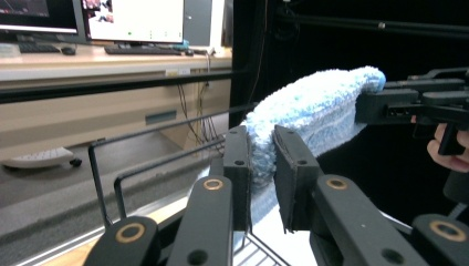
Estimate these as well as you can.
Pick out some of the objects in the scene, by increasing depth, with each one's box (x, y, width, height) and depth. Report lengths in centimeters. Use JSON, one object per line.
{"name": "wooden desk", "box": [0, 45, 231, 116], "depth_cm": 109.6}
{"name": "black keyboard", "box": [19, 43, 41, 10], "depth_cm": 116.6}
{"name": "black computer mouse", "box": [61, 47, 15, 8], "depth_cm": 120.1}
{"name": "black keyboard", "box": [104, 47, 77, 8], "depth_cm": 137.5}
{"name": "computer monitor", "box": [82, 0, 102, 44], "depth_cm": 145.9}
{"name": "white office chair", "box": [1, 147, 81, 21], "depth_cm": 149.4}

